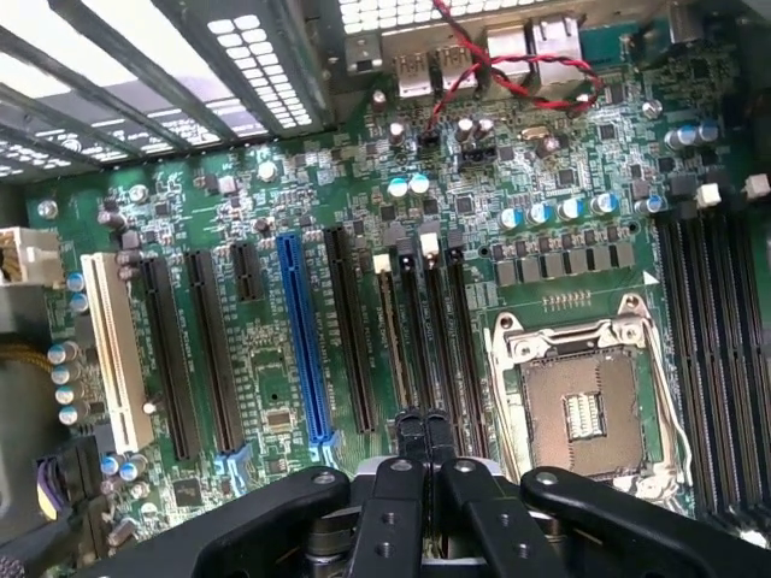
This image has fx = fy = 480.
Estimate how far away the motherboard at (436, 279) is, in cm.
21.5
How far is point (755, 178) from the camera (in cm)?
18.8
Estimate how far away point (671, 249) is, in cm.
20.2
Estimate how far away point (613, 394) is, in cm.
20.8
